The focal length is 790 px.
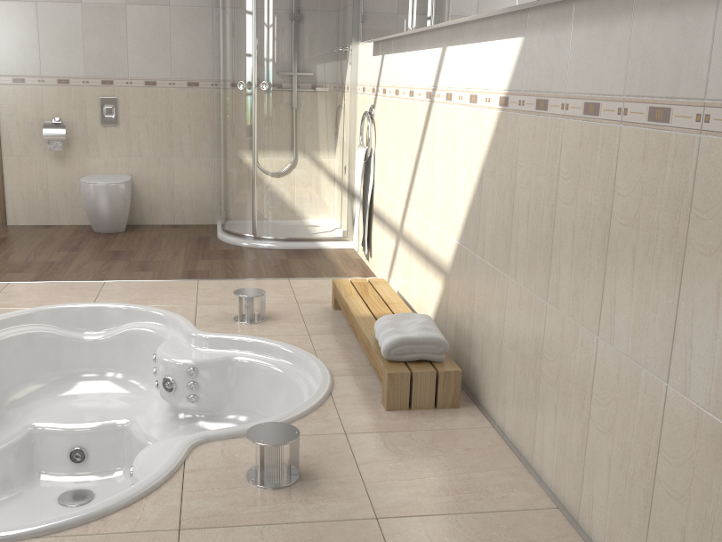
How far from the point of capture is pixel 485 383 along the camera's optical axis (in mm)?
2719

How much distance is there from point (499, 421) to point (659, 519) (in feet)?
3.09

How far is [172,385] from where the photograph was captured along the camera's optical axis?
328 centimetres

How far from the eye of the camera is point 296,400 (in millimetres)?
3102

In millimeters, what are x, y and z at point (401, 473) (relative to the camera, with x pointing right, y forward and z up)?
(116, 2270, -580)

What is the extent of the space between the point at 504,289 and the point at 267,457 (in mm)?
927

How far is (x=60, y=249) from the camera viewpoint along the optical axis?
496cm

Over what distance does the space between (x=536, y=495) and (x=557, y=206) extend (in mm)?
790

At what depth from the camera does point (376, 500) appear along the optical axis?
2113 mm

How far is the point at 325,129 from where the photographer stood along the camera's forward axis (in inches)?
200

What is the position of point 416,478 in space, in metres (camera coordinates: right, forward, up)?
(0.16, 2.24, -0.59)

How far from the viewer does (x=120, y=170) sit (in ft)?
18.8

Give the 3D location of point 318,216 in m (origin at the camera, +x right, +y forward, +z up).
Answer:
(-0.28, 5.21, 0.36)

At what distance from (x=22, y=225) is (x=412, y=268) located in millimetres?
3389

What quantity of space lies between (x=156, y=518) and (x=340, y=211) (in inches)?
135

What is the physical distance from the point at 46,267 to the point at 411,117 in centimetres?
231

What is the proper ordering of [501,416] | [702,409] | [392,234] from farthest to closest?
[392,234] → [501,416] → [702,409]

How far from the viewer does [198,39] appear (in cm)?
563

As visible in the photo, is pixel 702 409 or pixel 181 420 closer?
pixel 702 409

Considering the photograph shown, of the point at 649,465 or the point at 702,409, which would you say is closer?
the point at 702,409

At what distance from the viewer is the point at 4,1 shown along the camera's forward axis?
5.34 metres

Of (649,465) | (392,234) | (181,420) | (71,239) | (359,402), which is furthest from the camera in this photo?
(71,239)

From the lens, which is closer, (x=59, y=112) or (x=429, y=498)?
(x=429, y=498)
